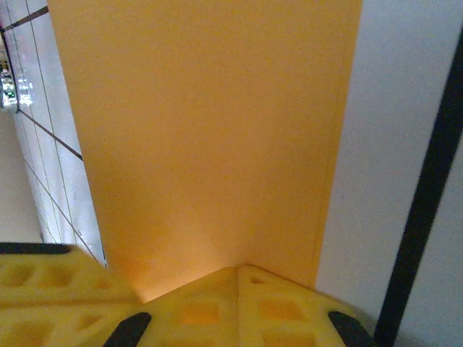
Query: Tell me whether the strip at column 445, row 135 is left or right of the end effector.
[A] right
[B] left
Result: A
